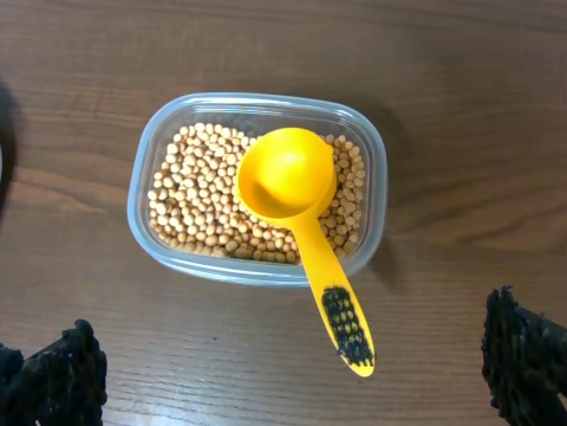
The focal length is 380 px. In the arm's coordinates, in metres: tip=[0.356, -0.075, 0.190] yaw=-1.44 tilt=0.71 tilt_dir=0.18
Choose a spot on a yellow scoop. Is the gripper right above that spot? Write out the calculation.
Yellow scoop: at (286, 172)
Where the gripper would land: (289, 332)
Gap right in the image ≈ -0.001 m
Gap up in the image ≈ 0.106 m
Image right, in the arm's axes = (cos(yaw), sin(yaw)) = (cos(-1.44), sin(-1.44)) = (0.130, -0.991)
Image up, in the arm's axes = (-sin(yaw), cos(yaw)) = (0.991, 0.130)
Move = gap right × image right + gap up × image up = -0.001 × (0.130, -0.991) + 0.106 × (0.991, 0.130) = (0.105, 0.015) m
Target = tip + move = (0.356, -0.075) + (0.105, 0.015) = (0.461, -0.060) m
Length of the move = √(0.105² + 0.015²) = 0.106 m
Lined up (within 0.02 m)? 0.106 ≥ 0.02, so no
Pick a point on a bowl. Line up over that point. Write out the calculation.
Bowl: at (254, 113)
Where the gripper would land: (289, 332)
Gap right in the image ≈ -0.023 m
Gap up in the image ≈ 0.143 m
Image right, in the arm's axes = (cos(yaw), sin(yaw)) = (cos(-1.44), sin(-1.44)) = (0.130, -0.991)
Image up, in the arm's axes = (-sin(yaw), cos(yaw)) = (0.991, 0.130)
Move = gap right × image right + gap up × image up = -0.023 × (0.130, -0.991) + 0.143 × (0.991, 0.130) = (0.139, 0.041) m
Target = tip + move = (0.356, -0.075) + (0.139, 0.041) = (0.495, -0.034) m
Length of the move = √(0.139² + 0.041²) = 0.145 m
Lined up to begin with (within 0.02 m)? 0.145 ≥ 0.02, so no
